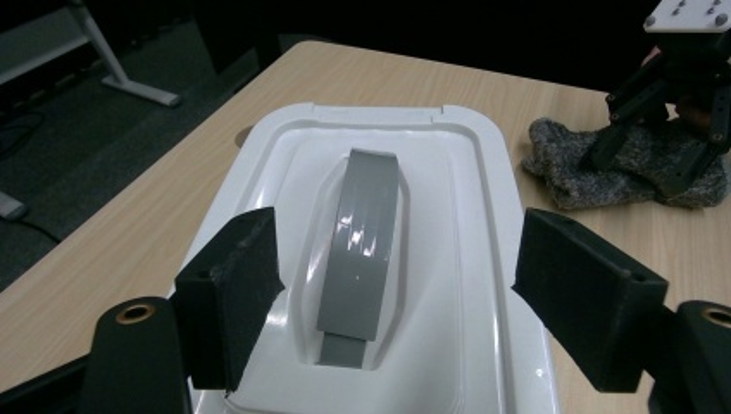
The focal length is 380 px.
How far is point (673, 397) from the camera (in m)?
0.060
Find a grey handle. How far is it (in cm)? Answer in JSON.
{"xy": [362, 242], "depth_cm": 15.3}
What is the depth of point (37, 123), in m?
1.735
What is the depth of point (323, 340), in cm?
15.0
